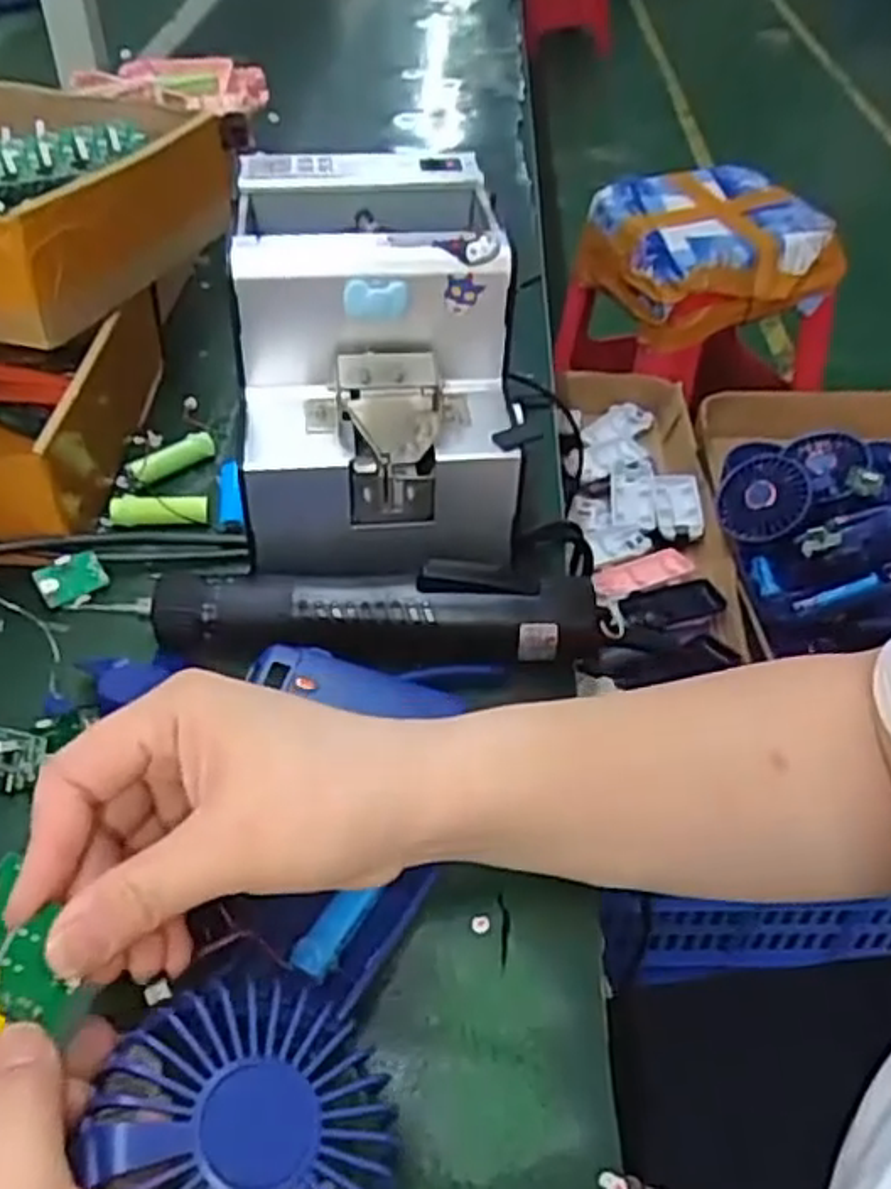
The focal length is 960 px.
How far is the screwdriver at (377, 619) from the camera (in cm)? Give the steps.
Opposite edges: (150, 619), (604, 619)
Real span parallel to the image plane: about 20.3 cm
Span in pixels = 604 - 150 = 454 px
Distance from the camera = focal length * real span / span in pixels = 960 * 20.3 / 454 = 42.9 cm
